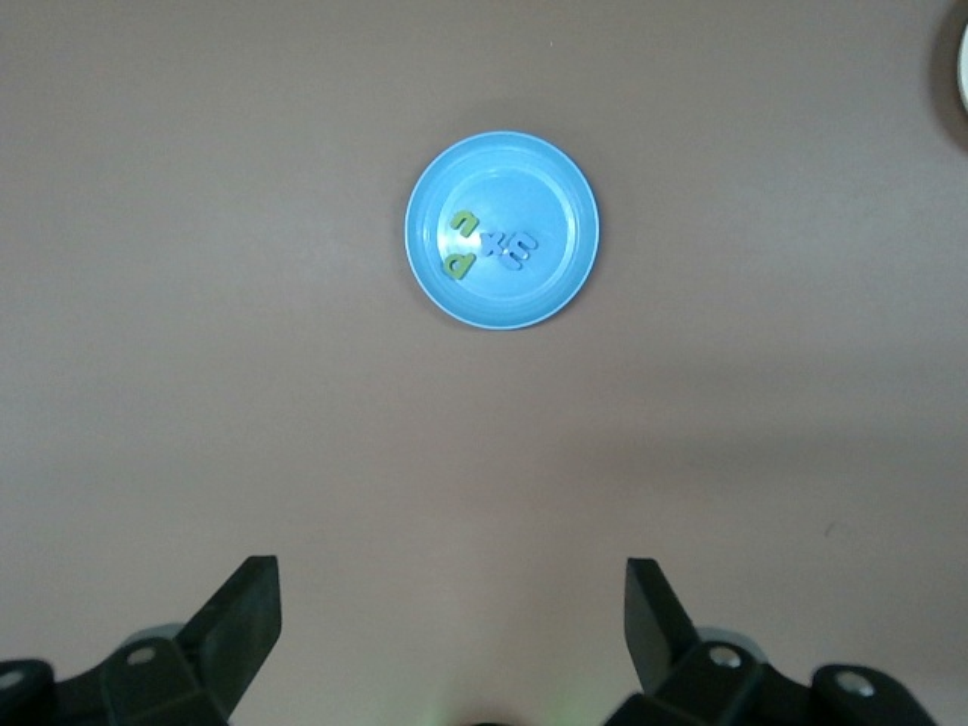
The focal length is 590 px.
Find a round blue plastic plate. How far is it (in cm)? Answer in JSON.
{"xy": [502, 212], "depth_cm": 61.7}
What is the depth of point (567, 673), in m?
0.684
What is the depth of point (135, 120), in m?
0.631
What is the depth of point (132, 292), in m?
0.656
